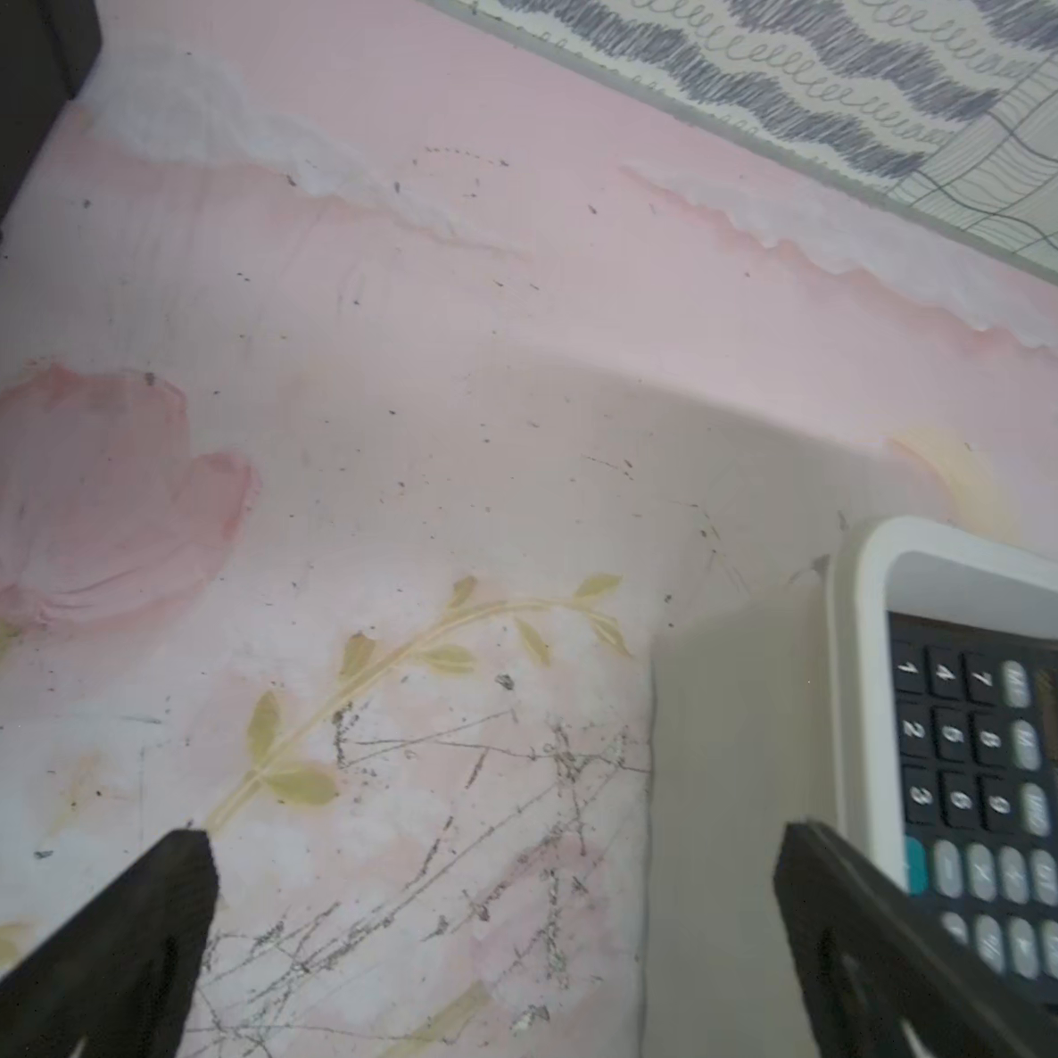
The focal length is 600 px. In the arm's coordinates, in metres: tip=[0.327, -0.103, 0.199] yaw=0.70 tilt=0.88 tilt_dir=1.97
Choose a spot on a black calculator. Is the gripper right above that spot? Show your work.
Black calculator: at (1052, 815)
Going straight down, the gripper lands at: (355, 798)
Offset right in the image ≈ 0.253 m
Offset up in the image ≈ -0.005 m
Image right, in the arm's axes = (cos(yaw), sin(yaw)) = (cos(0.70), sin(0.70)) = (0.765, 0.644)
Image up, in the arm's axes = (-sin(yaw), cos(yaw)) = (-0.644, 0.765)
Move = offset right × image right + offset up × image up = 0.253 × (0.765, 0.644) + (-0.005) × (-0.644, 0.765) = (0.197, 0.159) m
New position = tip + move = (0.327, -0.103) + (0.197, 0.159) = (0.524, 0.056) m
Length of the move = √(0.197² + 0.159²) = 0.253 m
Lined up (within 0.02 m)? 0.253 ≥ 0.02, so no
